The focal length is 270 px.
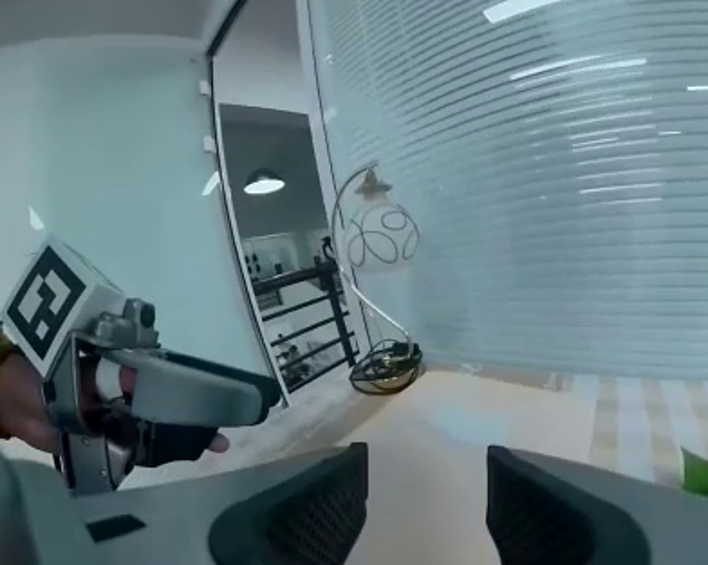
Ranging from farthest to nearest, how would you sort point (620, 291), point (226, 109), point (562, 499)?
point (226, 109) > point (620, 291) > point (562, 499)

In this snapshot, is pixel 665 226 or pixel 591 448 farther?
pixel 665 226

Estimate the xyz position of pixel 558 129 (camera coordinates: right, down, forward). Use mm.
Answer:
(310, -262, 332)

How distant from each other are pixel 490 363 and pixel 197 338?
1366 millimetres

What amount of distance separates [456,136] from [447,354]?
46.9cm

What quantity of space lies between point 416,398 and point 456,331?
0.627 feet

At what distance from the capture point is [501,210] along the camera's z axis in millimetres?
435

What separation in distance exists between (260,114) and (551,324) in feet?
7.048

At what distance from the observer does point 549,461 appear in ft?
0.218

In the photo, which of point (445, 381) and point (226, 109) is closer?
point (445, 381)

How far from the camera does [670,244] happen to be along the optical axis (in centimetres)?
23.1

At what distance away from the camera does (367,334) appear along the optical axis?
0.762 metres

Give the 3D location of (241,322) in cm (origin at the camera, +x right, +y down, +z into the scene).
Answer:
(-61.5, 20.4, 147.6)

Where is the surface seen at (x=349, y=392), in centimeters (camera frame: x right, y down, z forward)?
(-1.5, 22.1, 53.0)

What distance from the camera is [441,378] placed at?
18.95 inches

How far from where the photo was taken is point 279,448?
0.402 m

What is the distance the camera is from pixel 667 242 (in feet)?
0.772

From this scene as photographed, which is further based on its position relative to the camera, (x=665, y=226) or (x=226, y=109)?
(x=226, y=109)

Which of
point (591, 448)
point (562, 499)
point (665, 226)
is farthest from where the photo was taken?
point (665, 226)

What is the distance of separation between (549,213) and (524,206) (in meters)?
0.046

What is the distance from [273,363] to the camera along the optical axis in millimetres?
1567

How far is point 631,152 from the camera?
25.6 cm

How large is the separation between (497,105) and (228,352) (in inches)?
60.08
